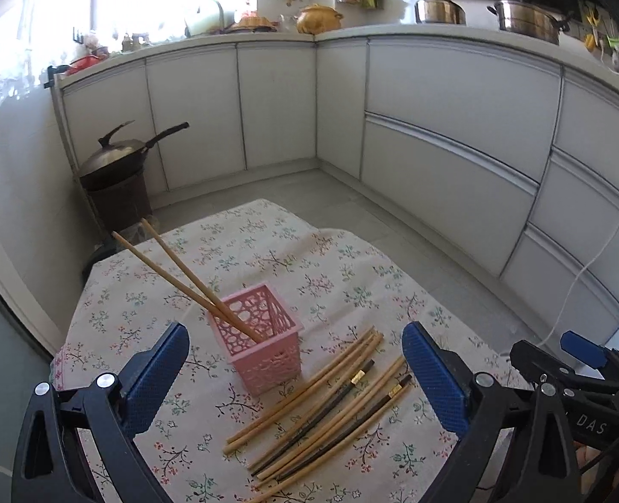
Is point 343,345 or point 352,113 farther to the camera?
point 352,113

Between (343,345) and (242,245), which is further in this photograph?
(242,245)

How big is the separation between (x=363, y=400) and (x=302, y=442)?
0.274 ft

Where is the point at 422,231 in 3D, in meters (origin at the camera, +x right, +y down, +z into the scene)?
(0.437, -0.077, 0.953)

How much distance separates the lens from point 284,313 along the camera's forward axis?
254 mm

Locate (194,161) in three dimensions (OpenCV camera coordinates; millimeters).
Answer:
(-533, -423, 1096)

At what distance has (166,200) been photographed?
1.129 m

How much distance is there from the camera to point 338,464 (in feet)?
0.677

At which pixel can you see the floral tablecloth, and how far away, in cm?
(340, 272), 43.2 cm

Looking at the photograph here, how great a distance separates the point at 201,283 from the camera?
0.796 feet

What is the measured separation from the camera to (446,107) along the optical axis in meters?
0.632

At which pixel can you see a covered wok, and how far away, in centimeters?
(118, 157), 66.2 centimeters

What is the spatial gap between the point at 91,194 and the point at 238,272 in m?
0.755

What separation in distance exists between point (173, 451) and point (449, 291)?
81.5 centimetres

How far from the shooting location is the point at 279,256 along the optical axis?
453mm

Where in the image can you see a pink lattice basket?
[261,341]

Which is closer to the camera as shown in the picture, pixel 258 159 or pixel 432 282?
pixel 432 282

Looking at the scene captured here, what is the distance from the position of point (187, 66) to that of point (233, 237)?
889 mm

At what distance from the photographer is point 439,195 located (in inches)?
31.17

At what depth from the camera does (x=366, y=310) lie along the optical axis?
14.61 inches
